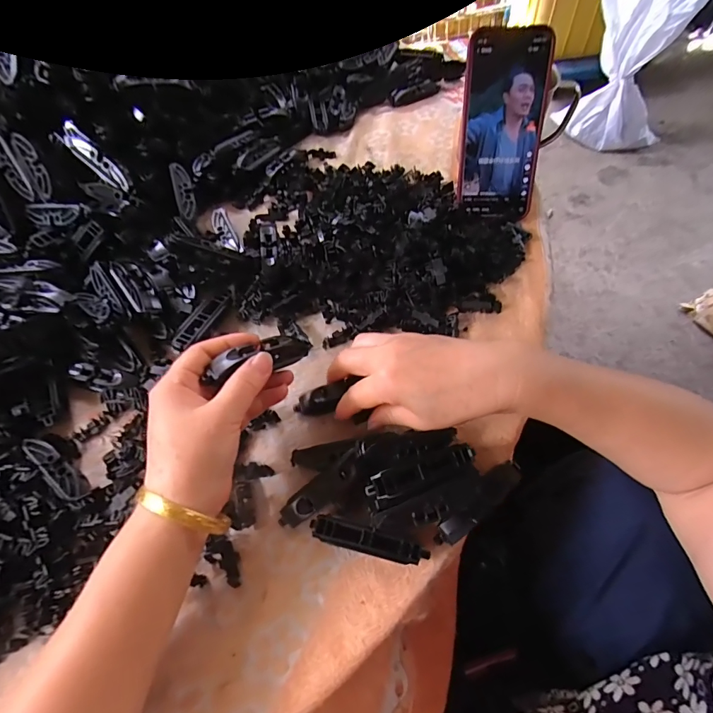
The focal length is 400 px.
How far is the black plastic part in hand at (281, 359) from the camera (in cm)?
28.2
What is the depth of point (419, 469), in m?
0.275
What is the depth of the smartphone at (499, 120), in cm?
38.1
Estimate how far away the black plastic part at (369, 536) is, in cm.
27.5
